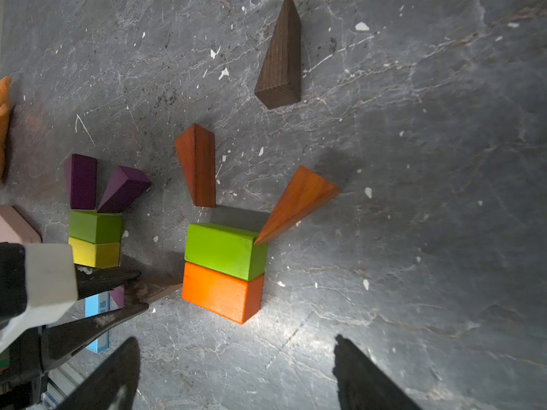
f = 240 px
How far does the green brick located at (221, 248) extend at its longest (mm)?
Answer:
66
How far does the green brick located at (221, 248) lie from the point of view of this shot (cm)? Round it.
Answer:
18
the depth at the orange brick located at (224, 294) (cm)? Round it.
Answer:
18
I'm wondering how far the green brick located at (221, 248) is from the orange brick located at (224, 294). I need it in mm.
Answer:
32
